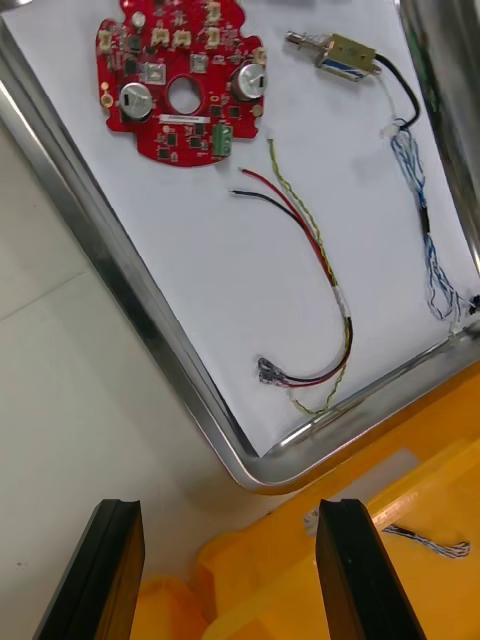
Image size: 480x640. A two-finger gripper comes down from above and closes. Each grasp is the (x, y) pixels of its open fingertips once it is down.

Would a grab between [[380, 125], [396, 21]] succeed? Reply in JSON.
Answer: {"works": false, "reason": "misses"}

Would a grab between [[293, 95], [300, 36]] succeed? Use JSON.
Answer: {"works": false, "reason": "slips"}

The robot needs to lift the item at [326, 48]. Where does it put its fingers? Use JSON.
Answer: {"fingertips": [[326, 91], [341, 24]]}

